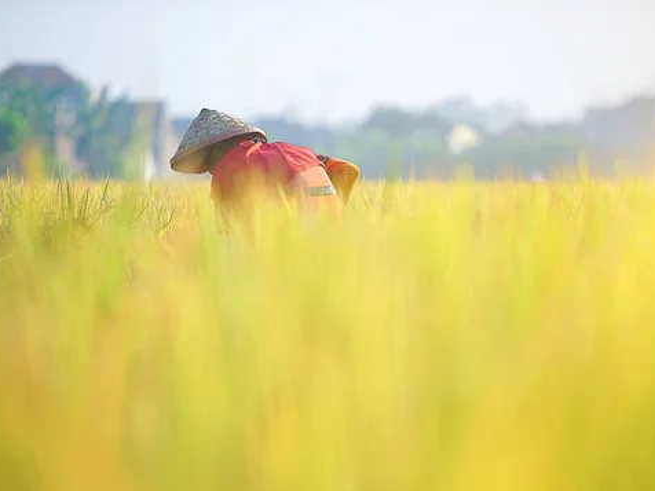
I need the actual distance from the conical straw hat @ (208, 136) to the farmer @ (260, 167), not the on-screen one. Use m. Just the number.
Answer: 0.40
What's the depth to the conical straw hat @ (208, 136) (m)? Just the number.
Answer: 4.72
